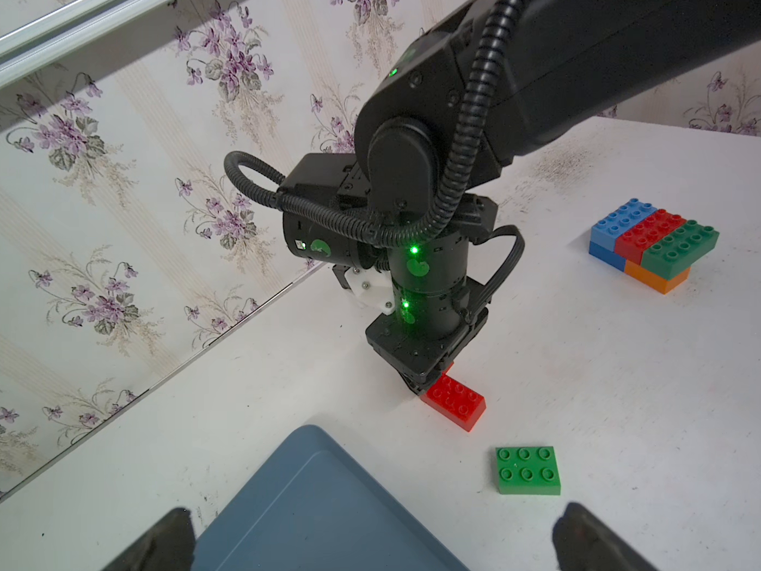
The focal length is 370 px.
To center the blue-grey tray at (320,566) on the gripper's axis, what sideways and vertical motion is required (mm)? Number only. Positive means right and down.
[-51, 250]
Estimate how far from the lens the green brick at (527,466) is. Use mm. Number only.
310
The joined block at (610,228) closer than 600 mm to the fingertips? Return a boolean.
true
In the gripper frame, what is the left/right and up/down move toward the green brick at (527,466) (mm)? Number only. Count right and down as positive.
[127, 159]
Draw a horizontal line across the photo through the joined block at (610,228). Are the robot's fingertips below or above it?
below
